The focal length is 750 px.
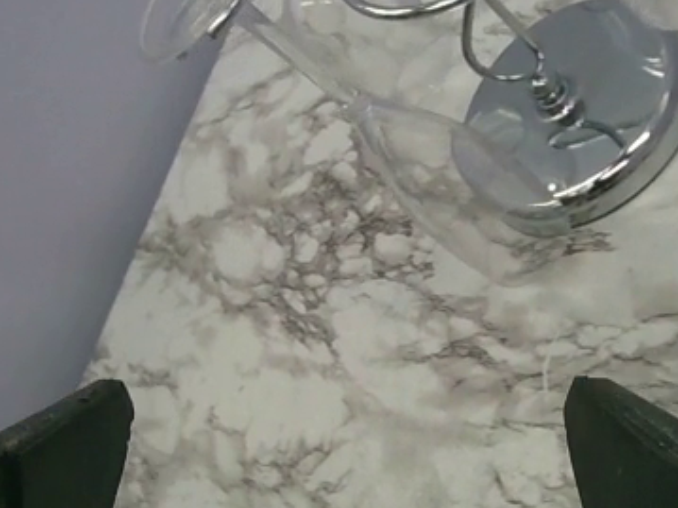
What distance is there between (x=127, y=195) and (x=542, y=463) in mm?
601

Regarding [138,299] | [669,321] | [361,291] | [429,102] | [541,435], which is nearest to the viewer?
[669,321]

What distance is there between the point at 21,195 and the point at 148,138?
0.15 meters

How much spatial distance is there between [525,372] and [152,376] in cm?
38.9

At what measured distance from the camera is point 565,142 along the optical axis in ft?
1.35

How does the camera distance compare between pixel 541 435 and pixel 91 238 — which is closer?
pixel 541 435

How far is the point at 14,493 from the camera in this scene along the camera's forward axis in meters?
0.10

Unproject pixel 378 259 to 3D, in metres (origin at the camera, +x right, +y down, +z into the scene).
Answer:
(0.028, 0.004, 0.516)

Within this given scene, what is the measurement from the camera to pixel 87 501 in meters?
0.13

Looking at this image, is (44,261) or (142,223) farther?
(142,223)

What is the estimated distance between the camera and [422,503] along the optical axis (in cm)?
40.5

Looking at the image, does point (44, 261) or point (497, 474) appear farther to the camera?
point (44, 261)

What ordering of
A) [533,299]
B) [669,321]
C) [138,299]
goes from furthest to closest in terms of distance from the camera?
[138,299] > [533,299] > [669,321]

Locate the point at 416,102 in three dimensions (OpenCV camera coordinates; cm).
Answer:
(5.8, -11.2, 55.9)

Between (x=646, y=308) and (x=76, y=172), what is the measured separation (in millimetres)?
623

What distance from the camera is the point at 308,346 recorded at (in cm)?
53.0

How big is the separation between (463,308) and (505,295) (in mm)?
29

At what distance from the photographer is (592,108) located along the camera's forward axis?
406mm

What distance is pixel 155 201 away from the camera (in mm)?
853

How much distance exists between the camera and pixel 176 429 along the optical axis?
1.997 feet

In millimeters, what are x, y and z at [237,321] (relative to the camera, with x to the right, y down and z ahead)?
(-82, 56, 608)

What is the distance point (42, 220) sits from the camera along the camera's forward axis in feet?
2.55

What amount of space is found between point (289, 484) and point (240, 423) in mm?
80
